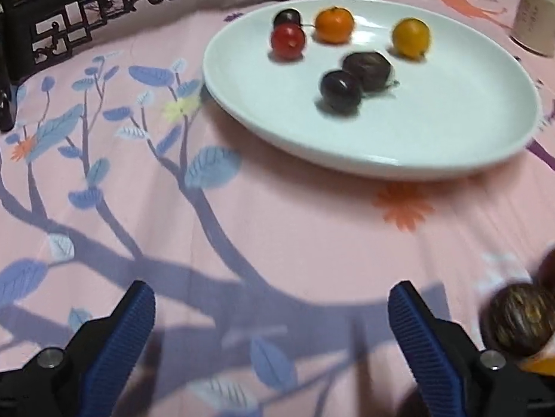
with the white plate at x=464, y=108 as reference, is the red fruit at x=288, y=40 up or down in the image up
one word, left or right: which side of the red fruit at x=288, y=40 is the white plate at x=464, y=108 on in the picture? right
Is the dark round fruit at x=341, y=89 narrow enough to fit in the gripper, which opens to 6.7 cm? yes
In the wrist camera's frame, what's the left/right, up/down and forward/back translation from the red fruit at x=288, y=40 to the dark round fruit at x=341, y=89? right by 3.1 cm, down by 5.4 cm and back by 5.1 cm
